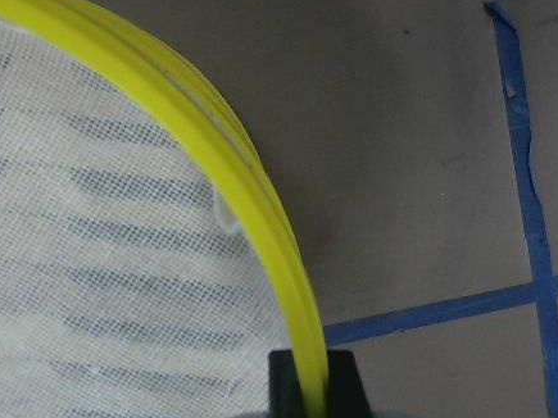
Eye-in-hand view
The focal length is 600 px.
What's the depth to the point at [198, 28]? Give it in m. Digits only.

0.246

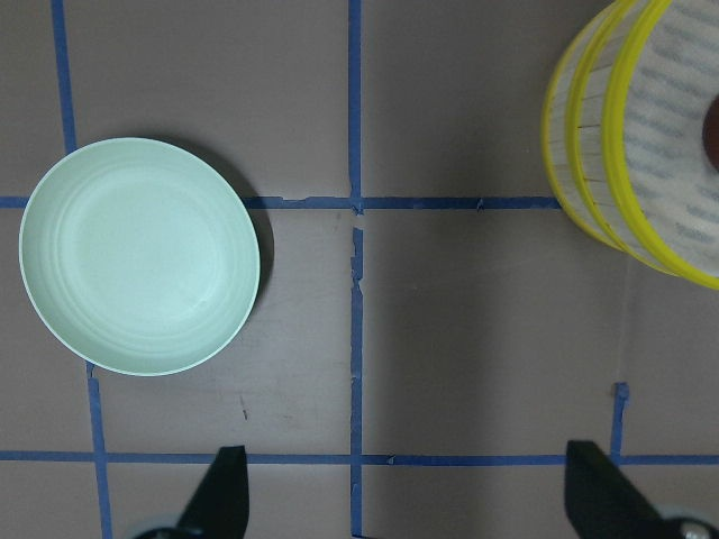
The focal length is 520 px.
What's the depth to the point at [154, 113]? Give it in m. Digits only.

0.438

